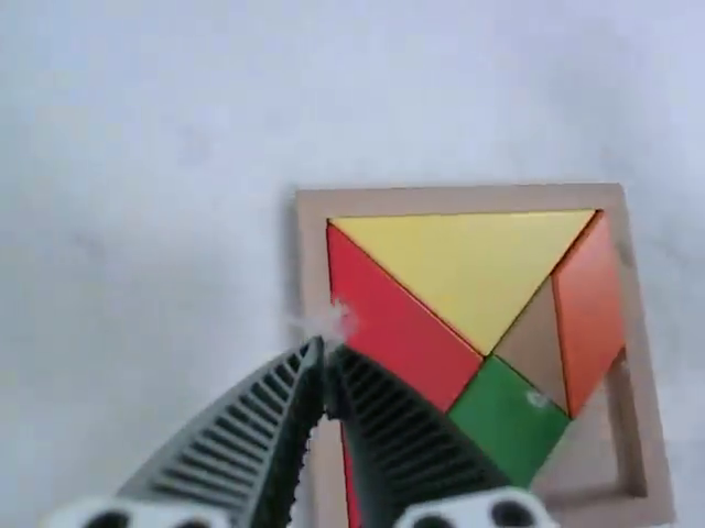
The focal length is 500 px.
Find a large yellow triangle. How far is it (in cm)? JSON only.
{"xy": [469, 257], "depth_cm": 16.2}
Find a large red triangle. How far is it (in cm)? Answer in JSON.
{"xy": [396, 325], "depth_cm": 15.5}
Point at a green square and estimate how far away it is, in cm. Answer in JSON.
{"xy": [506, 411], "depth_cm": 15.7}
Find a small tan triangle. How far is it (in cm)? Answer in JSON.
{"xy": [540, 340], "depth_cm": 16.2}
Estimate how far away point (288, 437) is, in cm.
9.6
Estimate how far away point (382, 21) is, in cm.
18.1
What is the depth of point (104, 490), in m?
0.145
